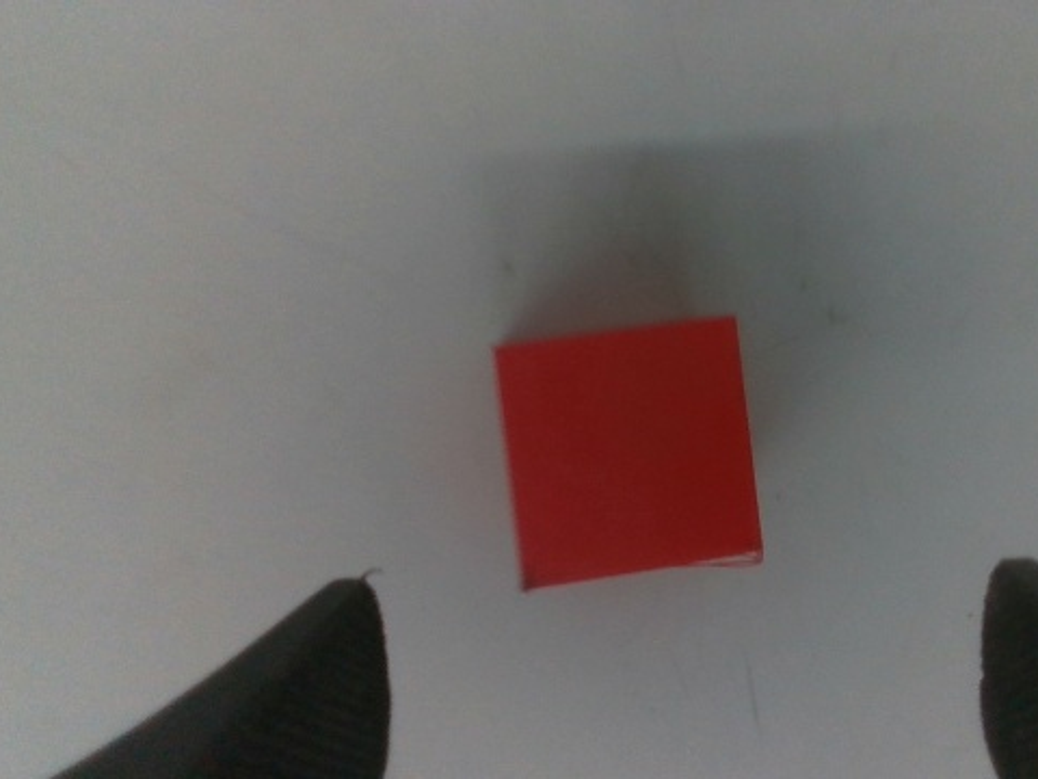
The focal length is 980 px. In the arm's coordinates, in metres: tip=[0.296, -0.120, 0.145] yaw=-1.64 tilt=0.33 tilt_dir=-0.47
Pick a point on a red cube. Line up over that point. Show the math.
Red cube: at (628, 453)
Spot straight below the gripper: (630, 508)
Error right in the picture ≈ 0.000 m
Error up in the picture ≈ 0.011 m
Picture right, in the arm's axes = (cos(yaw), sin(yaw)) = (cos(-1.64), sin(-1.64)) = (-0.069, -0.998)
Picture up, in the arm's axes = (-sin(yaw), cos(yaw)) = (0.998, -0.069)
Move = error right · picture right + error up · picture up = 0.000 · (-0.069, -0.998) + 0.011 · (0.998, -0.069) = (0.011, -0.001) m
New position = tip + move = (0.296, -0.120) + (0.011, -0.001) = (0.307, -0.121) m
Length of the move = √(0.011² + (-0.001)²) = 0.011 m
Already lined up (within 0.02 m)? 0.011 < 0.02, so yes
